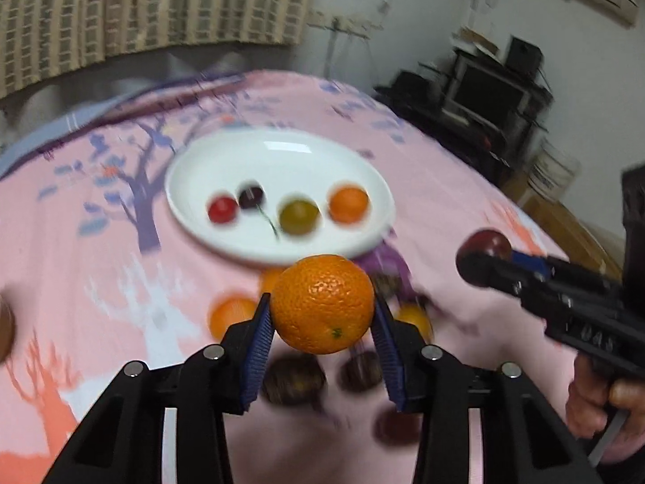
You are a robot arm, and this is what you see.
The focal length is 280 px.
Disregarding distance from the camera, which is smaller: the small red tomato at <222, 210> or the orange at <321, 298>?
the small red tomato
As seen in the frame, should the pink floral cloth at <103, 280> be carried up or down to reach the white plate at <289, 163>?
up
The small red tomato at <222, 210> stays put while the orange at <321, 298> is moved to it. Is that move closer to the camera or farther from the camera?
farther
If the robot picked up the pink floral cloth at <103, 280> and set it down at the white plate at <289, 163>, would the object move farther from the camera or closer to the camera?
farther
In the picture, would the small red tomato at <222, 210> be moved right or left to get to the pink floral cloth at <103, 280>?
left
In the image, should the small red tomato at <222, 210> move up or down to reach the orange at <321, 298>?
down
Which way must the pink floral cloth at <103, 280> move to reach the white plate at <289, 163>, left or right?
right
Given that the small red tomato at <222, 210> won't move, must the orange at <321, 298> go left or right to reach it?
left
